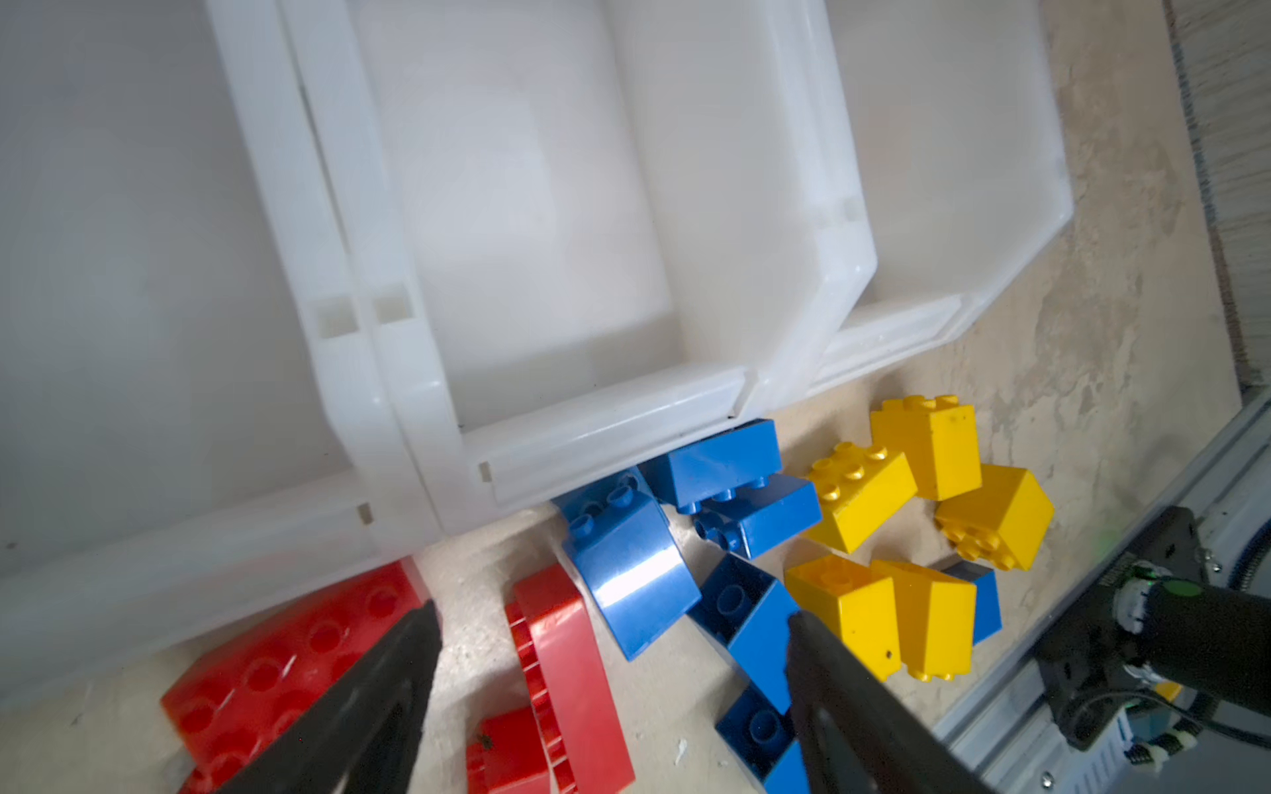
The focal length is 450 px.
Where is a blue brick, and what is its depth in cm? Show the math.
Pixel: (743, 613)
Endpoints: (731, 657), (792, 598)
Apparent size = √((792 - 731)² + (657 - 598)²) = 85 px
Real size ≈ 3.2 cm
Distance = focal length · real size / apparent size = 450 · 3.2 / 85 = 16.9 cm
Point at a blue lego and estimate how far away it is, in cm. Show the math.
Pixel: (699, 472)
Endpoints: (703, 438), (728, 499)
Apparent size = √((728 - 703)² + (499 - 438)²) = 66 px
Real size ≈ 2.5 cm
Distance = focal length · real size / apparent size = 450 · 2.5 / 66 = 17.0 cm
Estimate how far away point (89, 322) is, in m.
0.128
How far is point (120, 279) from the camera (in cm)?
13.1
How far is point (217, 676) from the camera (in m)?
0.121
